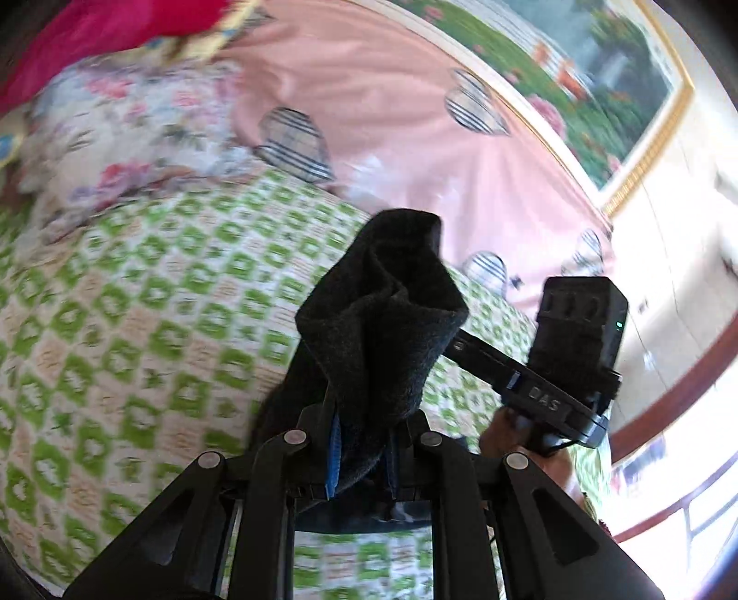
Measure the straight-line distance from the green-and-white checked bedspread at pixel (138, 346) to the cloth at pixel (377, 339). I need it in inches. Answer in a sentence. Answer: The green-and-white checked bedspread at pixel (138, 346) and the cloth at pixel (377, 339) sit about 10.7 in from each other.
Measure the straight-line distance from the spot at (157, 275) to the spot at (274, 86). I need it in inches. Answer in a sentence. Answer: The spot at (157, 275) and the spot at (274, 86) sit about 17.2 in from each other.
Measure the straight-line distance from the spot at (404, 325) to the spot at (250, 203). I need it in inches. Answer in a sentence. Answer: The spot at (404, 325) and the spot at (250, 203) sit about 17.7 in from each other.
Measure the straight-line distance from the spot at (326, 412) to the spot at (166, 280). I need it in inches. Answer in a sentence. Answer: The spot at (326, 412) and the spot at (166, 280) sit about 12.2 in from each other.
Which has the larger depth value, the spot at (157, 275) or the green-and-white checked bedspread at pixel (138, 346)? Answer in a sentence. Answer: Depth comparison of the spot at (157, 275) and the green-and-white checked bedspread at pixel (138, 346): the farther is the spot at (157, 275).
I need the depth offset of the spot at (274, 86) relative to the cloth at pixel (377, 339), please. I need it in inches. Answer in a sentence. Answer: Seen from the camera, the spot at (274, 86) lies further off than the cloth at pixel (377, 339) by about 12.9 in.
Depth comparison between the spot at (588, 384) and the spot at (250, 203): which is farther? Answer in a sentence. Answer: Measured from the camera, the farther of the spot at (588, 384) and the spot at (250, 203) is the spot at (250, 203).
